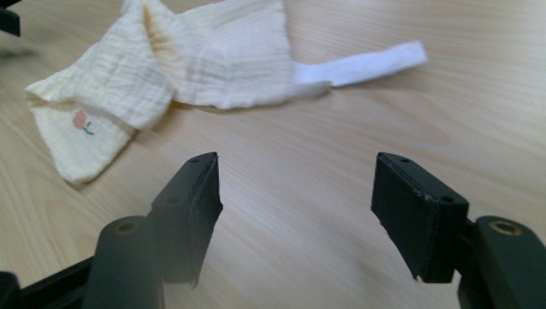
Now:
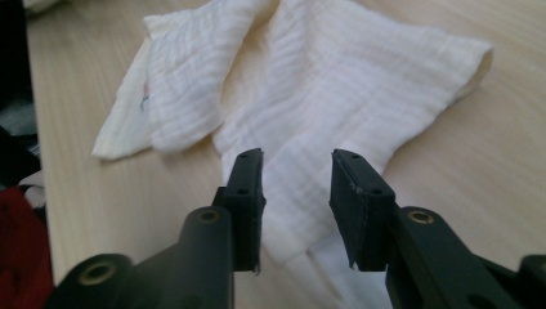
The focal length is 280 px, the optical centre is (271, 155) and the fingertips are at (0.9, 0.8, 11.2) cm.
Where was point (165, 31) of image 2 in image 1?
[58, 88]
